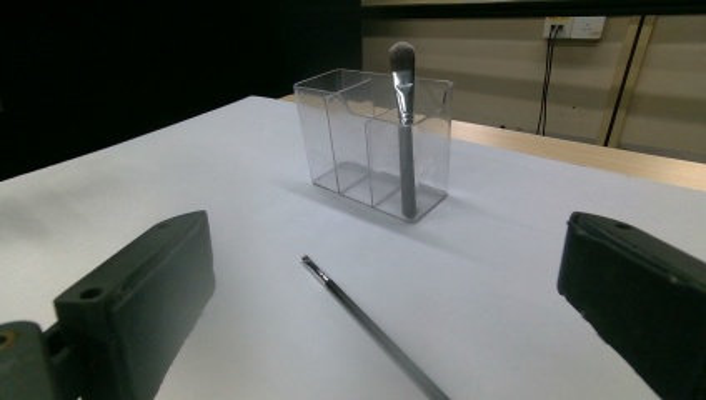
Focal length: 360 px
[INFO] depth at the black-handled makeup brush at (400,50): 0.29 meters.
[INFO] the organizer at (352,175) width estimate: 0.13 meters.
